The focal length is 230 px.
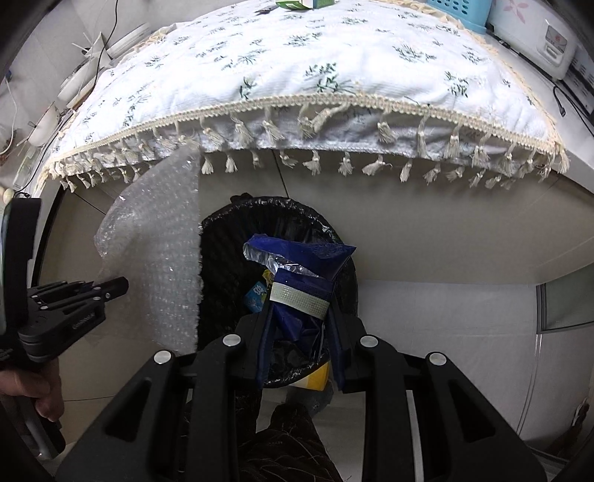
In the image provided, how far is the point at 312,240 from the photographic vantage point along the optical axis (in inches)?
14.75

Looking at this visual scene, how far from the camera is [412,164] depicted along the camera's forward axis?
19.8cm

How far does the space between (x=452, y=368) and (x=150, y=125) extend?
0.910 ft

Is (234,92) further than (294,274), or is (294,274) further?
(234,92)

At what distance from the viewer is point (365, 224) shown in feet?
1.275

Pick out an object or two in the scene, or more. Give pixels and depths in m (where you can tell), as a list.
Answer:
- white appliance (534, 33)
- white floral tasselled cloth (297, 74): 0.134 m
- blue basket (460, 11)
- crumpled blue foil wrapper (301, 274): 0.113 m
- black bin (223, 251): 0.409 m

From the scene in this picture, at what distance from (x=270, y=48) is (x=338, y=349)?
0.822 feet

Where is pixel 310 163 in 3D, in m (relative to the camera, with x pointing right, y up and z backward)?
(0.007, 0.077, -0.215)

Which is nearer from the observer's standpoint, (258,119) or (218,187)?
(258,119)

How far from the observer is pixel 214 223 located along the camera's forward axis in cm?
35.0

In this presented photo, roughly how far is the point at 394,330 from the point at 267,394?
1.931 feet

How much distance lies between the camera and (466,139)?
0.458 feet

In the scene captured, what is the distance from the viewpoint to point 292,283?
0.358ft

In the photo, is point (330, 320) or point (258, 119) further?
point (258, 119)

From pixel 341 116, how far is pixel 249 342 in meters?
0.165

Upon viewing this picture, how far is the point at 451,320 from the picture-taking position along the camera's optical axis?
796 mm

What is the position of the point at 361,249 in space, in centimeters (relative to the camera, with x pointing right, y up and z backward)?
(13.5, -1.8, -51.1)

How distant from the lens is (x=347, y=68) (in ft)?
0.420
